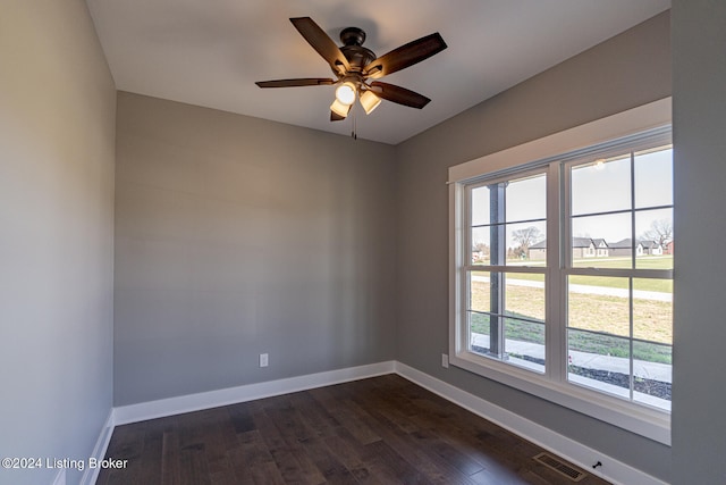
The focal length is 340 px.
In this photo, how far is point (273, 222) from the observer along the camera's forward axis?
334 cm

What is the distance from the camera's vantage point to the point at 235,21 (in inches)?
76.4

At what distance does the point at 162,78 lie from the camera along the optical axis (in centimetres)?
256

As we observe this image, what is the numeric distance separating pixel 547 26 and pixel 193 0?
6.48 ft

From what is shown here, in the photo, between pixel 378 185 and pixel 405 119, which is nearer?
pixel 405 119

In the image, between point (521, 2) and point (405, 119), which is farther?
point (405, 119)

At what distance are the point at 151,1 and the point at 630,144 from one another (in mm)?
2840

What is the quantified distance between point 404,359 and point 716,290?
3395 mm

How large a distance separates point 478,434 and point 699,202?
7.90 feet

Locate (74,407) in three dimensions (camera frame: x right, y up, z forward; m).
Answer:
(-1.43, -0.81, 1.67)

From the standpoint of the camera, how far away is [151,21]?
1956 mm

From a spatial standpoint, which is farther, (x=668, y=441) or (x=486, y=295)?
(x=486, y=295)

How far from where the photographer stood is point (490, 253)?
3.00 m

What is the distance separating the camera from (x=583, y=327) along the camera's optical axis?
7.41ft

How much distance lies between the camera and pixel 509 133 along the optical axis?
2.69 m

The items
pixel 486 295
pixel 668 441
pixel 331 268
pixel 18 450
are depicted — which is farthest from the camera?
pixel 331 268

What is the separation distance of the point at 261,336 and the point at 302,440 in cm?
106

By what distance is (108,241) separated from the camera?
8.20 feet

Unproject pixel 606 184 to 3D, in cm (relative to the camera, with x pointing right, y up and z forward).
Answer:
(157, 37, 219)

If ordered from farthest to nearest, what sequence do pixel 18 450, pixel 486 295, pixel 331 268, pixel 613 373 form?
pixel 331 268
pixel 486 295
pixel 613 373
pixel 18 450

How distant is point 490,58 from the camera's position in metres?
2.29

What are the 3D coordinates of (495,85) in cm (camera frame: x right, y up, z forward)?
(103, 122, 264)

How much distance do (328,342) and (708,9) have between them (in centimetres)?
344
